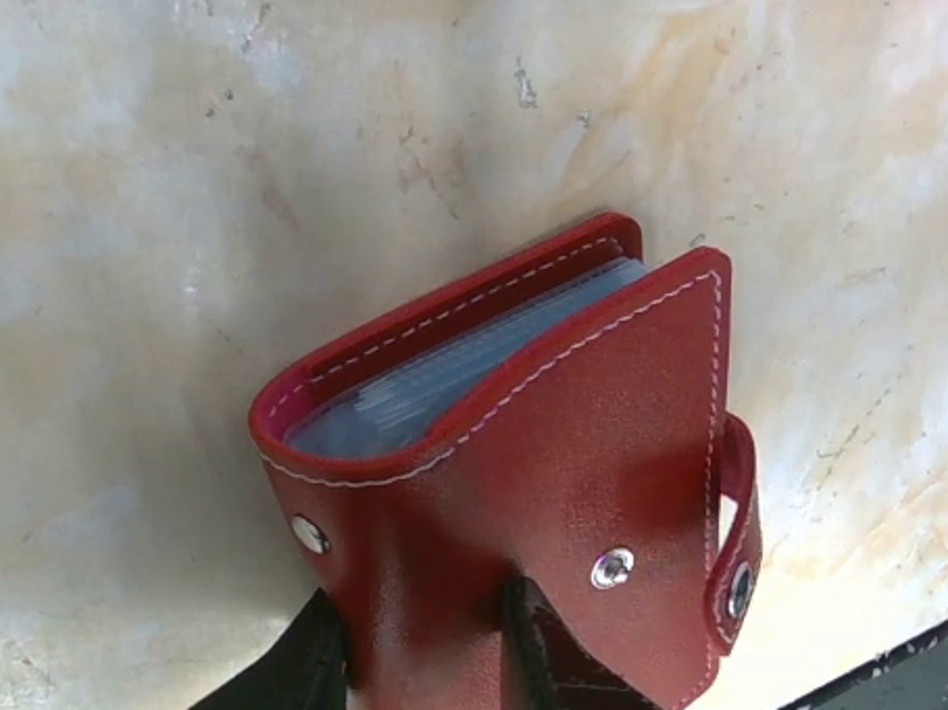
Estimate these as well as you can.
The off-center distance of the card holder at (540, 452) from the gripper centerline is 1.6 cm to the right.
